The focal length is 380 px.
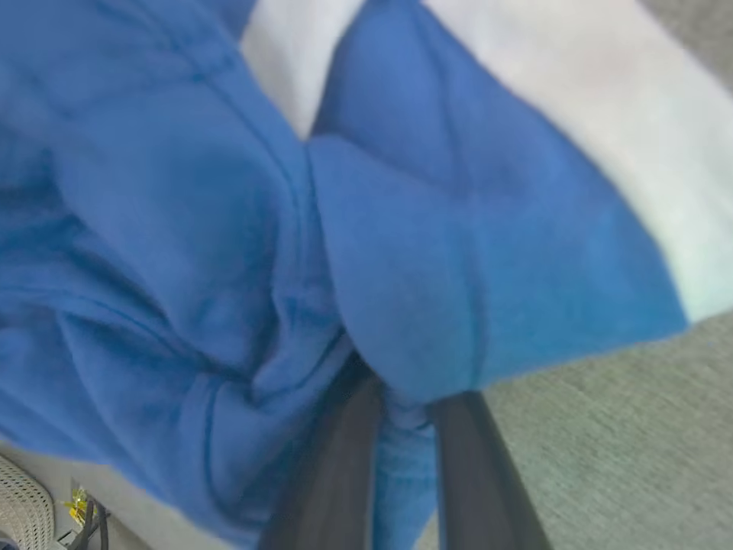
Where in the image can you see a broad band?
(634, 153)

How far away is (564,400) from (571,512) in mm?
33

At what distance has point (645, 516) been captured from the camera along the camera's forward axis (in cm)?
9.0

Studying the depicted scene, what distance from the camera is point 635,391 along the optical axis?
3.39 inches

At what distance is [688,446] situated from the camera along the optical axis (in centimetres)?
8.4

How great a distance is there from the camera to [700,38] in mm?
73

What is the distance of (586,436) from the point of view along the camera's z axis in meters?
0.092

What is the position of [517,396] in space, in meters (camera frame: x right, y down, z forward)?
(0.039, 0.031, 0.096)

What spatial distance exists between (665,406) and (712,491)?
0.99 inches

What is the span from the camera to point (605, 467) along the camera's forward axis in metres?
0.092

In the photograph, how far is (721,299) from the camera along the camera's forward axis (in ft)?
0.248

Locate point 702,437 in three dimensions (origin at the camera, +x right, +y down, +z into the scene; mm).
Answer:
(79, 39, 83)

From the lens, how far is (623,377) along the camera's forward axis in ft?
0.284
